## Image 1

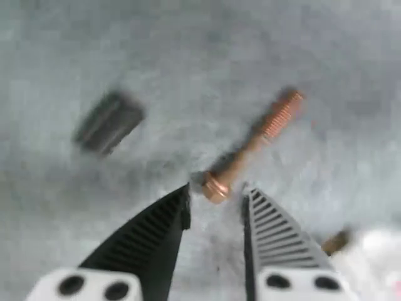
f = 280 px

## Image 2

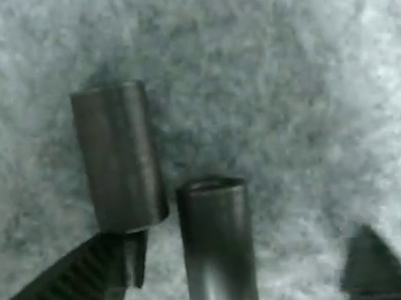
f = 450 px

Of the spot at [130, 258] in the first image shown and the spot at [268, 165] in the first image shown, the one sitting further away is the spot at [268, 165] in the first image shown.
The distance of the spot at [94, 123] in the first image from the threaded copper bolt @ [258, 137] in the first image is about 9 cm.
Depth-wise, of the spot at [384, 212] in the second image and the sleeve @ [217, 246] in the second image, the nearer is the sleeve @ [217, 246] in the second image.
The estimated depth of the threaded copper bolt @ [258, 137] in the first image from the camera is 16 cm.
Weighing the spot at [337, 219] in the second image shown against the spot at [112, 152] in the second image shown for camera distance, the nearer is the spot at [112, 152] in the second image shown.
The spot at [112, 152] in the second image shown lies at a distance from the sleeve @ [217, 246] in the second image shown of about 3 cm.
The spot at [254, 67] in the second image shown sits 11 cm from the camera.
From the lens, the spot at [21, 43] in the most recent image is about 10 cm away.
